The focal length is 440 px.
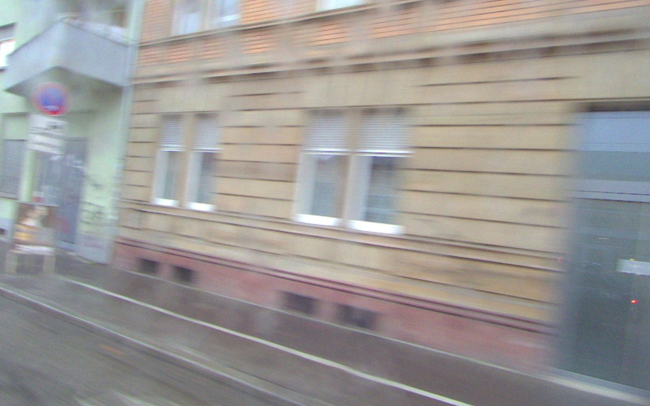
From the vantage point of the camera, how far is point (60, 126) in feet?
27.6

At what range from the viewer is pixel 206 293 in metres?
8.07

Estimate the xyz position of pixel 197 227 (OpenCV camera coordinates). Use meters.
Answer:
(-2.54, 0.48, 8.70)

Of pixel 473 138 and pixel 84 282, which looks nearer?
pixel 473 138

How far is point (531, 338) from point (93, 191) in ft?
32.4

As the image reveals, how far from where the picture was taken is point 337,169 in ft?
26.5

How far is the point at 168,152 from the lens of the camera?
10.0 metres

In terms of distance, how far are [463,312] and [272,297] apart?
322 cm

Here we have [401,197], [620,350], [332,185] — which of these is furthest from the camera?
[332,185]

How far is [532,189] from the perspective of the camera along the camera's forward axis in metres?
5.76

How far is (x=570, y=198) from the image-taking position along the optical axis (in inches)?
226

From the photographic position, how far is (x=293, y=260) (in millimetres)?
7470

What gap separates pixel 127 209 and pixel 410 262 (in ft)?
22.1

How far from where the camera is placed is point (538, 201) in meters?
5.73

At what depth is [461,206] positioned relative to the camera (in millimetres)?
6160

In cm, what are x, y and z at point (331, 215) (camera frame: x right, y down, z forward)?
(12, 22, 791)

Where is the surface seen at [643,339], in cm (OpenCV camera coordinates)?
(378, 156, 520)

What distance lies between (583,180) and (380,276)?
295 centimetres

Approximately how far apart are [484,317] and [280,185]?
3929 mm

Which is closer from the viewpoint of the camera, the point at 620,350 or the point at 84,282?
the point at 620,350

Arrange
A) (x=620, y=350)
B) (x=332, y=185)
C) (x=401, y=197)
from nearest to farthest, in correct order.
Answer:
(x=620, y=350) → (x=401, y=197) → (x=332, y=185)

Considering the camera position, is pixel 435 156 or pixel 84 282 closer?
pixel 435 156

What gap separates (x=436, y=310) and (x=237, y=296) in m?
3.63
